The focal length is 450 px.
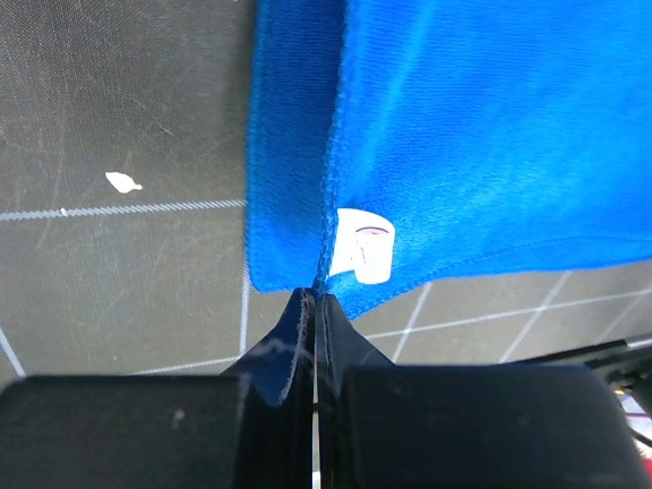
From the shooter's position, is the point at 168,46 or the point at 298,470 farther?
the point at 168,46

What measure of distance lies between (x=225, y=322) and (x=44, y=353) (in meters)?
0.08

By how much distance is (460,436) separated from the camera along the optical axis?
31 mm

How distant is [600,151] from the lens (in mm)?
209

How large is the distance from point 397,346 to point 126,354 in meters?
0.16

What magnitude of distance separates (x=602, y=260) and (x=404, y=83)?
208 millimetres

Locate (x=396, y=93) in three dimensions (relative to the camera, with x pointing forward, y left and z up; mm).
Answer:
(158, -25, 54)

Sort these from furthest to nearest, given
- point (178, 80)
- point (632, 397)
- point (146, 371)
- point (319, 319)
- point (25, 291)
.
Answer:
point (632, 397) > point (146, 371) > point (25, 291) > point (178, 80) > point (319, 319)

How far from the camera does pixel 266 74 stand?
143 mm

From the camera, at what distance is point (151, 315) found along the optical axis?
0.20 metres

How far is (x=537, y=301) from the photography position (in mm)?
307

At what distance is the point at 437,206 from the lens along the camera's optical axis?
0.646ft

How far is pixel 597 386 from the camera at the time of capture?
3.4 centimetres

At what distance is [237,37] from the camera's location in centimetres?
13.4

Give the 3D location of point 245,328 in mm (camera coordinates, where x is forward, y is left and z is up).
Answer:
(232, 42, -44)

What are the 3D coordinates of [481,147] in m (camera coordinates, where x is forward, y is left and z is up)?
(0.184, -0.065, 0.040)

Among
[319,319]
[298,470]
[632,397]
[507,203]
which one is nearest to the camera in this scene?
[298,470]

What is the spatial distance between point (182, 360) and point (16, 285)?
0.09m

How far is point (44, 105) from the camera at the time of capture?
0.13 metres

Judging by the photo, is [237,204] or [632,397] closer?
[237,204]

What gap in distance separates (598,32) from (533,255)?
0.13m

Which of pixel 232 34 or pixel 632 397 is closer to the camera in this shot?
pixel 232 34

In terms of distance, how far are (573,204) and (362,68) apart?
0.476ft
